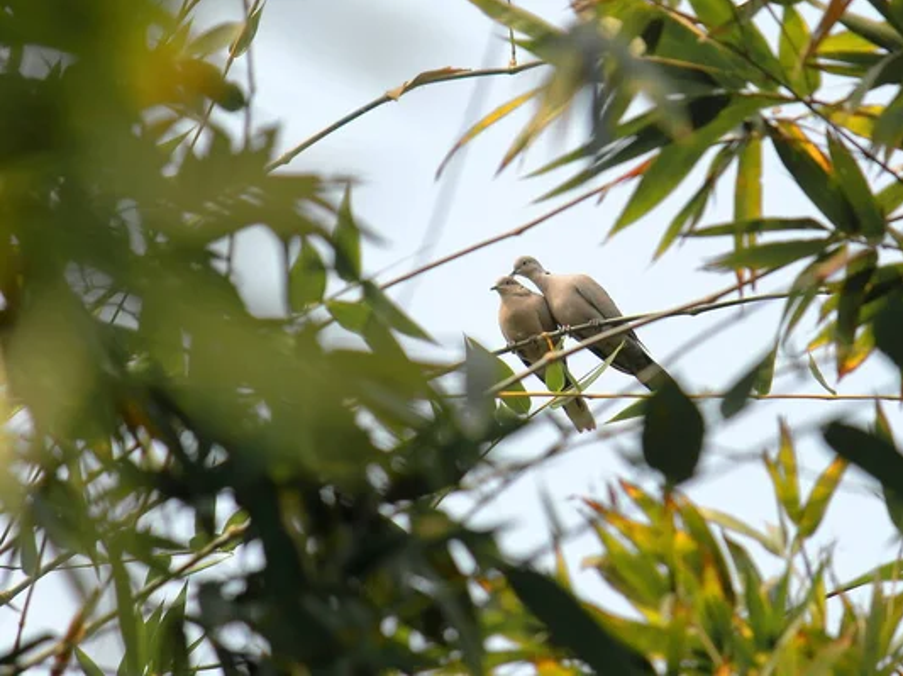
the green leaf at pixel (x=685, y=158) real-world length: 0.2 meters.
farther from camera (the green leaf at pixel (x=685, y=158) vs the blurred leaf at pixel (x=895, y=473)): The green leaf.
